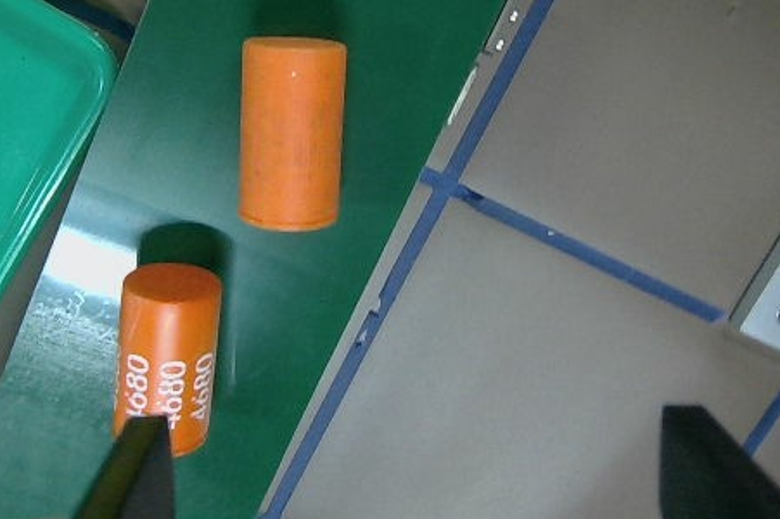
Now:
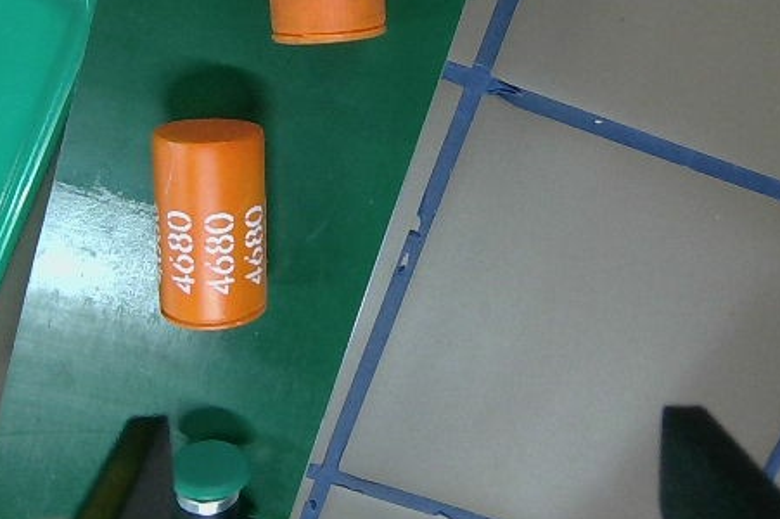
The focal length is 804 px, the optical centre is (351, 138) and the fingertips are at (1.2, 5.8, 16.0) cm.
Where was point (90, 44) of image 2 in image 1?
[102, 129]
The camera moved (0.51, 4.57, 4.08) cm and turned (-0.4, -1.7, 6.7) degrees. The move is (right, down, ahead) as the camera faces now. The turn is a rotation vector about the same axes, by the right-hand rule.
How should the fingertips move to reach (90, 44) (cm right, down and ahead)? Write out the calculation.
Same point in image 1: (102, 129)
Lens distortion: small
Corrected for the turn = (102, 129) rotated by (0.4, 1.7, -6.7) degrees = (128, 151)
Shift in y = 151 - 44 = 107 px
Pixels from centre = 151 - 138 = 13 px
Depth = (focal length * move down - pixels from centre * move ahead) / shift = (804 * 4.57 - 13 * 4.08) / 107 = (3674.28 - 53.04) / 107 = 3621.24 / 107 = 33.8 cm
Right of the camera = (x - centre x) * depth / focal length = (90 - 351) * 33.8 / 804 = -11.0 cm
Down from the camera = (y - centre y) * depth / focal length = (44 - 138) * 33.8 / 804 = -4.0 cm
Offset = (right, down, depth) - fingertips = (-11.0, -4.0, 33.8) - (1.2, 5.8, 16.0) = (-12.2, -9.8, 17.8) cm
If I closed now, would that point be between the fingertips? no
